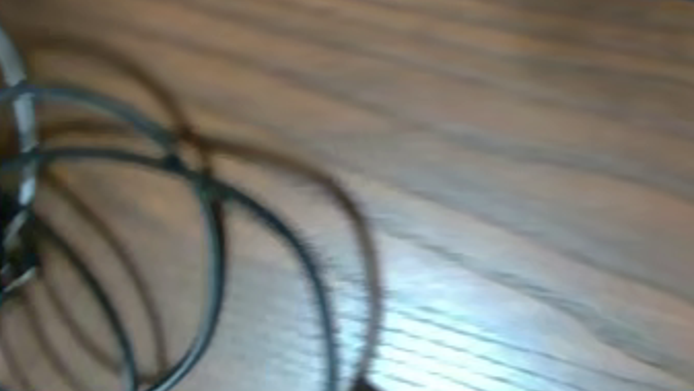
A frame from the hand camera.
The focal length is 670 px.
closer to viewer the surface at (544,280) vs the surface at (223,334) - The surface at (544,280).
farthest of the surface at (97,194) and the surface at (322,221) - The surface at (97,194).
the surface at (524,200) depth value - 18.1 centimetres.
